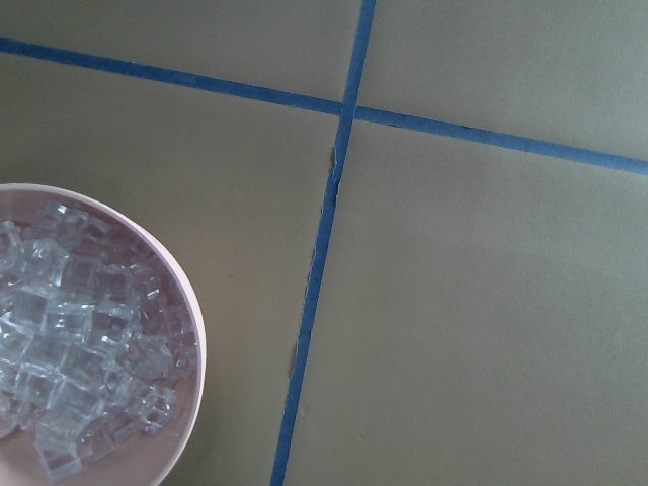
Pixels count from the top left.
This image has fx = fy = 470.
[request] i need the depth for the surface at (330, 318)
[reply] 14in
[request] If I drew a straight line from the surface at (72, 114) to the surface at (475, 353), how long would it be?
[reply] 14in
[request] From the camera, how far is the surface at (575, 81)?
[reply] 14in
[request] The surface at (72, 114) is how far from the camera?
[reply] 14in
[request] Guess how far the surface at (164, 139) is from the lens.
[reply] 14in
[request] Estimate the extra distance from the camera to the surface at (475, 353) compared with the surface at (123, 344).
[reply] 2in
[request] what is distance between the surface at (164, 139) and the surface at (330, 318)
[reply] 7in
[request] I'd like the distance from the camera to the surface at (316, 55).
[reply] 14in
